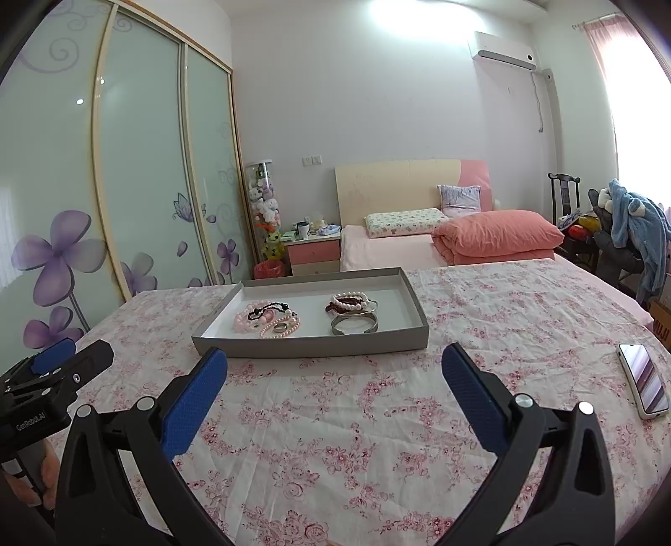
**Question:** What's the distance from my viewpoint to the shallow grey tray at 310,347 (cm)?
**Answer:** 30.7 centimetres

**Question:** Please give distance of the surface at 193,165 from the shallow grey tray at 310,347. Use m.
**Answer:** 1.638 metres

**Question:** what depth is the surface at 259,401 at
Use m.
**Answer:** 0.251 metres

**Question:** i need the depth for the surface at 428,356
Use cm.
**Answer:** 28.8 centimetres

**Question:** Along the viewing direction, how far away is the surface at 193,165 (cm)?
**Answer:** 141.7 centimetres

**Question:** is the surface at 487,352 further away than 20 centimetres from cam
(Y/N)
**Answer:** Y

